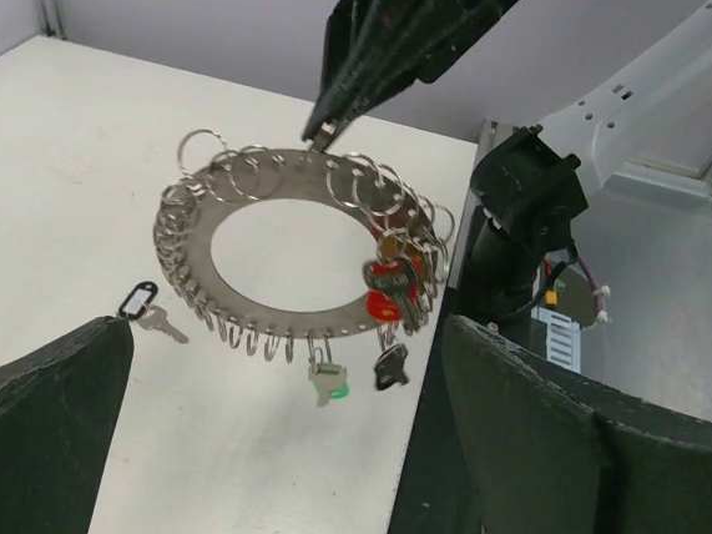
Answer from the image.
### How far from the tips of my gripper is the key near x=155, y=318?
33.7 cm

